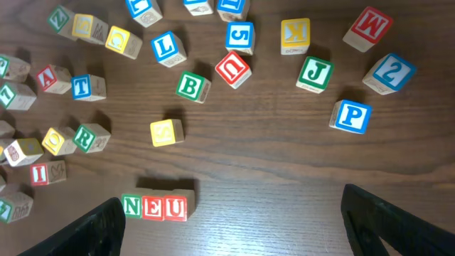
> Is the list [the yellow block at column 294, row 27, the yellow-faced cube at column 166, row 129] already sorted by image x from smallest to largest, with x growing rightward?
no
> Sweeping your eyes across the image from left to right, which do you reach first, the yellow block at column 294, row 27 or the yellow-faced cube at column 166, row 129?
the yellow-faced cube
